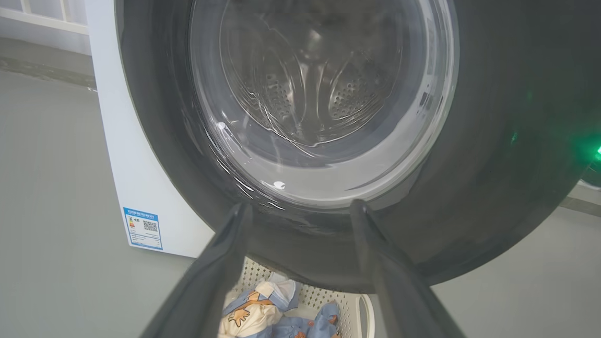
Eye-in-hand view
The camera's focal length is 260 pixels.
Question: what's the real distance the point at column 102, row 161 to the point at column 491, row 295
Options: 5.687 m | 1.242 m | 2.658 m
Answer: 1.242 m

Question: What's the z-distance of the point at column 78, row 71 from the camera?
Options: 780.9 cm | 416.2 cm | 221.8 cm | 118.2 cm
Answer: 118.2 cm

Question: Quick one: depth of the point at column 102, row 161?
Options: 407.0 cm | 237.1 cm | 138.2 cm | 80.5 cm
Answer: 80.5 cm

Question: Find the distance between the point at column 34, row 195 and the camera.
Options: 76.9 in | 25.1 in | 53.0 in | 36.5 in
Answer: 25.1 in

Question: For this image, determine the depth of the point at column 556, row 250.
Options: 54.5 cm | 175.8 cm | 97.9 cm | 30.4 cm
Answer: 97.9 cm

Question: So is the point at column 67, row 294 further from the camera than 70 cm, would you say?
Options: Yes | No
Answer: No

